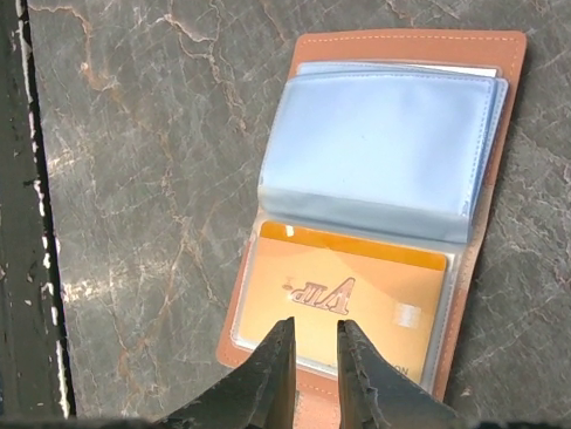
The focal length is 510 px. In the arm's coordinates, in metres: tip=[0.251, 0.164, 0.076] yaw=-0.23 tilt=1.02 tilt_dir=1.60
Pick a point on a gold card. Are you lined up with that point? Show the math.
Gold card: pixel (328, 277)
Spot straight below the gripper: (382, 324)
Error right in the image ≈ -0.020 m
Error up in the image ≈ 0.020 m
Image right, in the arm's axes = (cos(yaw), sin(yaw)) = (cos(-0.23), sin(-0.23)) = (0.974, -0.228)
Image up, in the arm's axes = (-sin(yaw), cos(yaw)) = (0.228, 0.974)
Move = error right · image right + error up · image up = -0.020 · (0.974, -0.228) + 0.020 · (0.228, 0.974) = (-0.015, 0.024) m
New position = tip + move = (0.251, 0.164) + (-0.015, 0.024) = (0.236, 0.188) m
Distance to move = √((-0.015)² + 0.024²) = 0.028 m
Lined up (within 0.02 m)? 0.028 ≥ 0.02, so no
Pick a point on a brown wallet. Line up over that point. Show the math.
Brown wallet: pixel (479, 48)
Spot straight below the gripper: (382, 324)
Error right in the image ≈ 0.044 m
Error up in the image ≈ 0.107 m
Image right, in the arm's axes = (cos(yaw), sin(yaw)) = (cos(-0.23), sin(-0.23)) = (0.974, -0.228)
Image up, in the arm's axes = (-sin(yaw), cos(yaw)) = (0.228, 0.974)
Move = error right · image right + error up · image up = 0.044 · (0.974, -0.228) + 0.107 · (0.228, 0.974) = (0.067, 0.094) m
New position = tip + move = (0.251, 0.164) + (0.067, 0.094) = (0.318, 0.258) m
Distance to move = √(0.067² + 0.094²) = 0.115 m
Lined up to begin with (within 0.02 m)? 0.115 ≥ 0.02, so no
